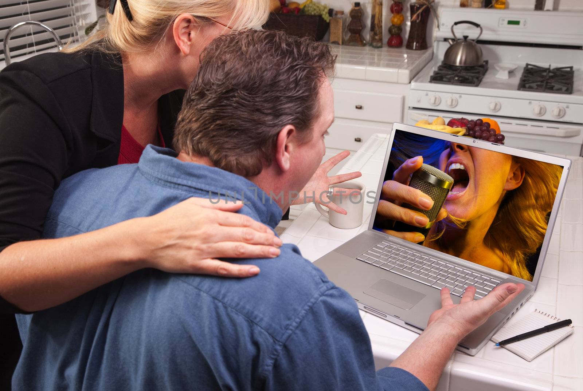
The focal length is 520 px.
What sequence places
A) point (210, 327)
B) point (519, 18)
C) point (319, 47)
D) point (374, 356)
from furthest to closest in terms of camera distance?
1. point (519, 18)
2. point (374, 356)
3. point (319, 47)
4. point (210, 327)

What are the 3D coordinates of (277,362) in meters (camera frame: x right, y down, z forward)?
(-0.02, 0.21, 0.64)

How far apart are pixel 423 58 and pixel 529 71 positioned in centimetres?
61

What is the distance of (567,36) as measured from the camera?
3.03 metres

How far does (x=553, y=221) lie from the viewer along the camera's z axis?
3.57ft

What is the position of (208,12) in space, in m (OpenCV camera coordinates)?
(-0.17, -0.38, 1.07)

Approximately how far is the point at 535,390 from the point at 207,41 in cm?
90

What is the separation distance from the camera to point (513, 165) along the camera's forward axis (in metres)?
1.13

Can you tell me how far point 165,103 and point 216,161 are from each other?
693mm

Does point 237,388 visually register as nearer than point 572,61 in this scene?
Yes

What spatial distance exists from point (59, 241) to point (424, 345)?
61 cm

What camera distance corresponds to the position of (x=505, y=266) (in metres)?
1.14

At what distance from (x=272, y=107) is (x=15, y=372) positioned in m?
0.59

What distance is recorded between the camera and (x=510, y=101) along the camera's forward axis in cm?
277

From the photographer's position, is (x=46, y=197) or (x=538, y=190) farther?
(x=538, y=190)

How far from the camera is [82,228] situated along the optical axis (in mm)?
788

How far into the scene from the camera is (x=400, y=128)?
4.24ft

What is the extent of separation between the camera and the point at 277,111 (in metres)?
0.74

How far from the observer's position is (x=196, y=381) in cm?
65

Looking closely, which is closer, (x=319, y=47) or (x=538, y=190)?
(x=319, y=47)

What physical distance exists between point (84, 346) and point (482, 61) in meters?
3.04

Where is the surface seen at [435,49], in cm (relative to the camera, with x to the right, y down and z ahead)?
(94, -95, 339)

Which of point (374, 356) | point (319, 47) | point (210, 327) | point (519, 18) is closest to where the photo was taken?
point (210, 327)
